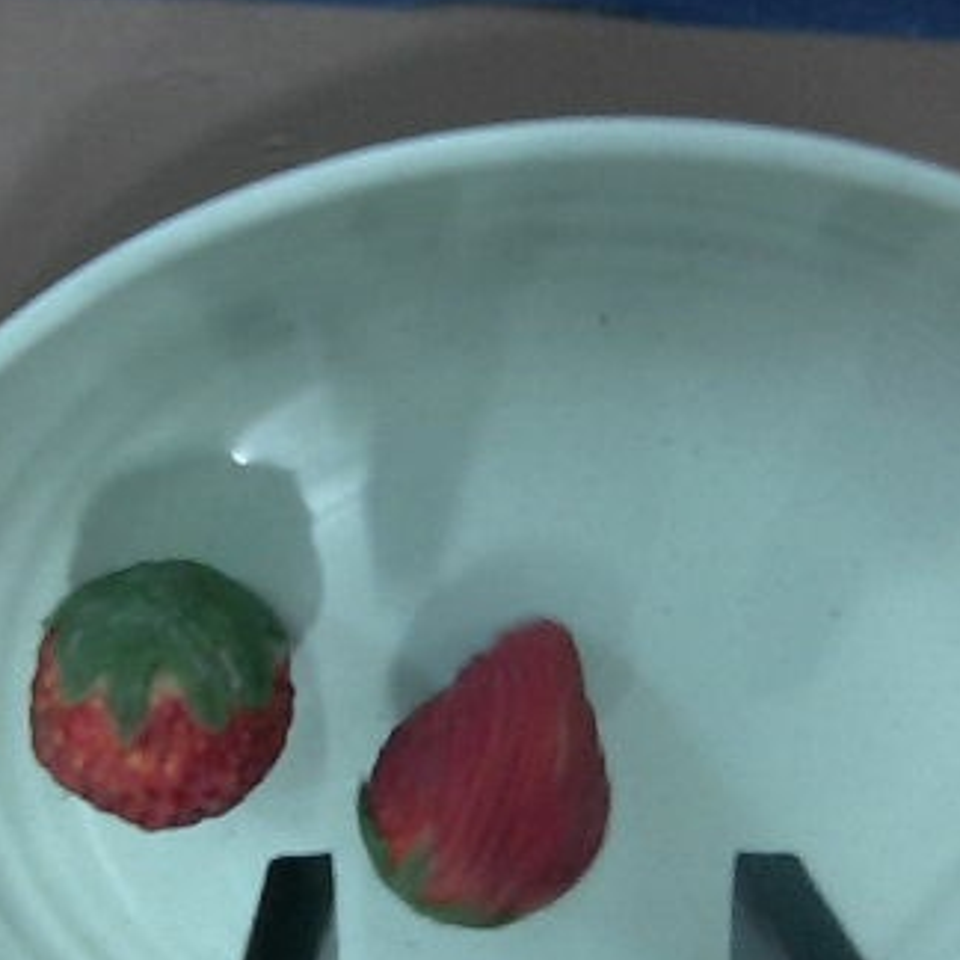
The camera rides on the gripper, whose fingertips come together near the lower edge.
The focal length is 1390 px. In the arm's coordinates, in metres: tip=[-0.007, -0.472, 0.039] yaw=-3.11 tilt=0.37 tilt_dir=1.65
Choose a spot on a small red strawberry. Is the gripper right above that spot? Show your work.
Small red strawberry: at (161, 680)
Spot straight below the gripper: (531, 842)
Gap right in the image ≈ -0.041 m
Gap up in the image ≈ 0.028 m
Image right, in the arm's axes = (cos(yaw), sin(yaw)) = (cos(-3.11), sin(-3.11)) = (-1.000, -0.032)
Image up, in the arm's axes = (-sin(yaw), cos(yaw)) = (0.032, -1.000)
Move = gap right × image right + gap up × image up = -0.041 × (-1.000, -0.032) + 0.028 × (0.032, -1.000) = (0.042, -0.027) m
Goal = tip + move = (-0.007, -0.472) + (0.042, -0.027) = (0.035, -0.499) m
Distance to move = √(0.042² + (-0.027)²) = 0.050 m
Lined up (within 0.02 m)? 0.050 ≥ 0.02, so no
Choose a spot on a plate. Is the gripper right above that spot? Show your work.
Plate: at (943, 561)
Spot straight below the gripper: (531, 842)
Gap right in the image ≈ 0.052 m
Gap up in the image ≈ 0.026 m
Image right, in the arm's axes = (cos(yaw), sin(yaw)) = (cos(-3.11), sin(-3.11)) = (-1.000, -0.032)
Image up, in the arm's axes = (-sin(yaw), cos(yaw)) = (0.032, -1.000)
Move = gap right × image right + gap up × image up = 0.052 × (-1.000, -0.032) + 0.026 × (0.032, -1.000) = (-0.051, -0.028) m
Goal = tip + move = (-0.007, -0.472) + (-0.051, -0.028) = (-0.058, -0.500) m
Distance to move = √((-0.051)² + (-0.028)²) = 0.058 m
Lined up (within 0.02 m)? 0.058 ≥ 0.02, so no
